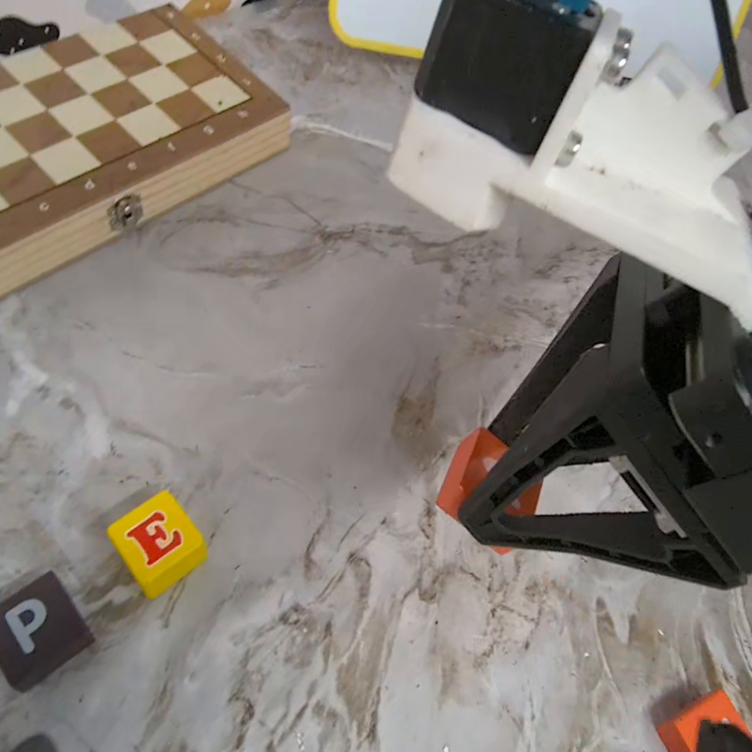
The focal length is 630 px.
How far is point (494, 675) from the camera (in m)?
0.271
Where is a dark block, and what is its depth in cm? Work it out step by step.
Pixel: (36, 630)
Endpoints: (10, 595), (57, 667)
Span in pixels = sqrt((57 - 10)**2 + (667 - 595)**2) = 86 px
Real span ~ 3.2 cm
Distance from the camera = focal length * real span / span in pixels = 630 * 3.2 / 86 = 23.4 cm
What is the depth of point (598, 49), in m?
0.123
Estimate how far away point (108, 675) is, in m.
0.246
